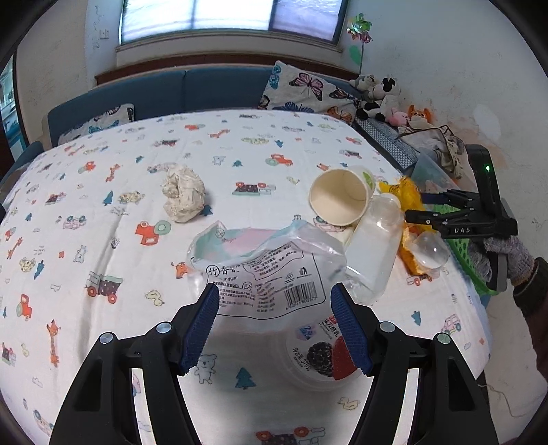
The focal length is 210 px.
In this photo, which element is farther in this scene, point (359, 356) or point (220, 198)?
point (220, 198)

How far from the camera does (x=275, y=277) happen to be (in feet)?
0.511

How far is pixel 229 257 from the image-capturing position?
0.166m

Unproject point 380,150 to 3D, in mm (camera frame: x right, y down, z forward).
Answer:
(628, -482, 1055)

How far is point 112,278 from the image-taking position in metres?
0.166

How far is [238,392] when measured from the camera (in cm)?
12.8

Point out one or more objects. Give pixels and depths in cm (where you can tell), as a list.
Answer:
- crumpled paper ball [183,193]: 19.7 cm
- paper cup [338,200]: 26.0 cm
- clear plastic bag [263,270]
- yogurt cup [322,356]: 14.0 cm
- printed cloth [102,239]: 19.2 cm
- clear bottle [373,253]

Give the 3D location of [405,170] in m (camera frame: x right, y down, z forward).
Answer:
(0.671, -0.317, 0.889)

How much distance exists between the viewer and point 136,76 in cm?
79.8

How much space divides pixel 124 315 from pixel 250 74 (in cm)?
125.1

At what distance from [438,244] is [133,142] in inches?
21.68

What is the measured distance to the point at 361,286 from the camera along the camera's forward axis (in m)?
0.167

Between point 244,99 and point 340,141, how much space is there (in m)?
0.871

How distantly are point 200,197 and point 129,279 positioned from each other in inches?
4.48

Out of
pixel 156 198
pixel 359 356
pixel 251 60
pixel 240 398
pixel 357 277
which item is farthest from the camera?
pixel 251 60

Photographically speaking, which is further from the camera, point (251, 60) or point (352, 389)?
point (251, 60)

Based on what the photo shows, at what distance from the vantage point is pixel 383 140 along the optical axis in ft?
3.339

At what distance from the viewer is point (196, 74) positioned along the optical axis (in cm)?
86.5
